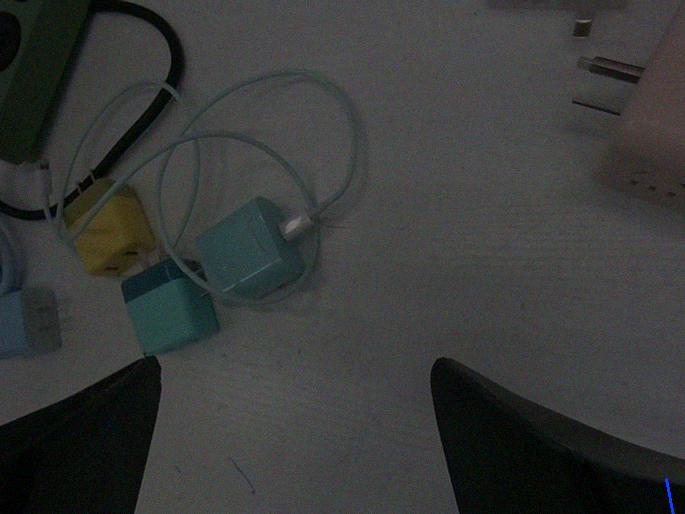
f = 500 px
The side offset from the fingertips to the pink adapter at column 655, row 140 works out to 4.3in to the right.
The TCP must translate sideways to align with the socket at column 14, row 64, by 6.7in to the left.
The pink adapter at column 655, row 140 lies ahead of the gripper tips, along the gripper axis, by 2.1in.
